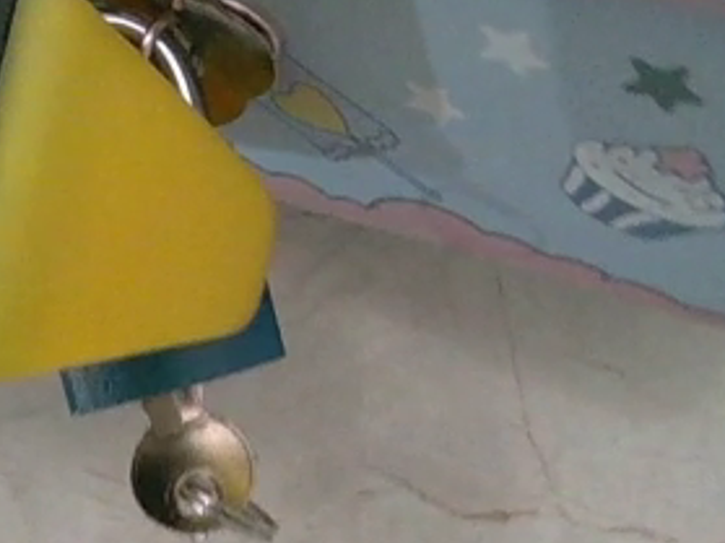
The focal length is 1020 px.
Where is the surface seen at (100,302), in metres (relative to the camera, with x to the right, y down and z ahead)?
(-0.023, 0.003, 0.089)

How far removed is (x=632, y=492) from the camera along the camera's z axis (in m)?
0.181

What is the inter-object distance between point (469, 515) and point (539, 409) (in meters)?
0.022

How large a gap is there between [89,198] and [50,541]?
0.120 meters

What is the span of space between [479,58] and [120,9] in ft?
0.127

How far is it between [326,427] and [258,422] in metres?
0.013

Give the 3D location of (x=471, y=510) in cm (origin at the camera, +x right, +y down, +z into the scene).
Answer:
(1.9, 4.2, 18.2)

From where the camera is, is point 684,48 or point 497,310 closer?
point 684,48

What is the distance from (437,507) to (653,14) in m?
0.113

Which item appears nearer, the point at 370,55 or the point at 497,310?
the point at 370,55

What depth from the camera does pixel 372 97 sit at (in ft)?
0.377

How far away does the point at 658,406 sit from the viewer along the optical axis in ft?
0.604

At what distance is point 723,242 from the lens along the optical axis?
11.3 centimetres

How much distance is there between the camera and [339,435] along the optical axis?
186 millimetres

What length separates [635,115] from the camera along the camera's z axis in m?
0.101

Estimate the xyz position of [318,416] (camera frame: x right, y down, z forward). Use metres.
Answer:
(-0.008, 0.027, 0.187)

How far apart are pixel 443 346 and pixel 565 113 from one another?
0.089 metres

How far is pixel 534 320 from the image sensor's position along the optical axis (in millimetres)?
188

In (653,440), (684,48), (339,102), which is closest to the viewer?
(684,48)

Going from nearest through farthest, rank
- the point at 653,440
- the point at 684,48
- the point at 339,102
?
the point at 684,48, the point at 339,102, the point at 653,440

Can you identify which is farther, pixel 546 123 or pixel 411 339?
pixel 411 339

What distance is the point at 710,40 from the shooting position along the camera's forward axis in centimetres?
8.8

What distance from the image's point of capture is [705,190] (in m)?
0.106
